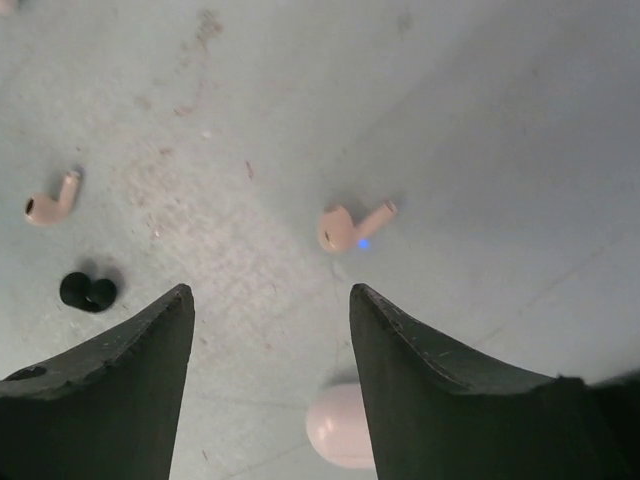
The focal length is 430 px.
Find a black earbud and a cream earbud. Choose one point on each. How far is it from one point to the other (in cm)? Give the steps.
Black earbud: pixel (89, 295), depth ≈ 20.8 cm
Cream earbud: pixel (48, 210), depth ≈ 19.4 cm
Difference across the image ≈ 4.2 cm
Depth difference = 20.8 - 19.4 = 1.4 cm
Total distance = sqrt(difference across the image^2 + depth difference^2) = sqrt(4.2^2 + 1.4^2) = 4.4 cm
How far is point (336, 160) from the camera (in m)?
0.168
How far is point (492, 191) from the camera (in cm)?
16.0
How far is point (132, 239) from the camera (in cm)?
20.1
